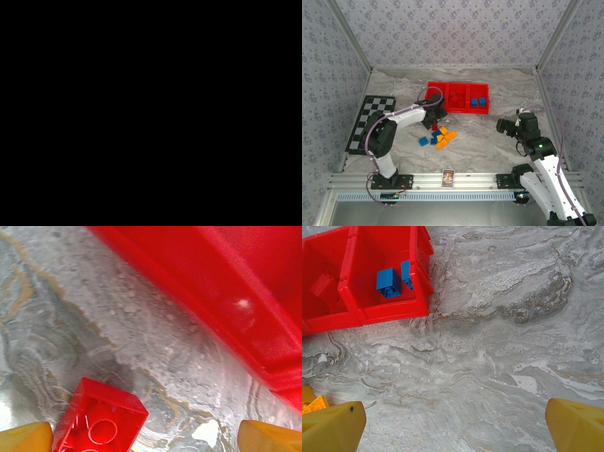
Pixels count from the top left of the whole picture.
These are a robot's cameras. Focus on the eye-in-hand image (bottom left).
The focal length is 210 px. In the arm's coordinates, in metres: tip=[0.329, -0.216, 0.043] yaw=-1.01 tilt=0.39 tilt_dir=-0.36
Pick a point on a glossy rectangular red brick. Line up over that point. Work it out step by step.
Glossy rectangular red brick: at (96, 431)
Spot straight below the gripper: (138, 422)
Error right in the image ≈ -0.019 m
Error up in the image ≈ -0.001 m
Image right, in the arm's axes = (cos(yaw), sin(yaw)) = (cos(-1.01), sin(-1.01)) = (0.532, -0.847)
Image up, in the arm's axes = (-sin(yaw), cos(yaw)) = (0.847, 0.532)
Move = error right × image right + error up × image up = -0.019 × (0.532, -0.847) + (-0.001) × (0.847, 0.532) = (-0.011, 0.016) m
New position = tip + move = (0.329, -0.216) + (-0.011, 0.016) = (0.318, -0.200) m
Length of the move = √((-0.011)² + 0.016²) = 0.019 m
Lined up before the move (within 0.02 m)? 0.019 < 0.02, so yes
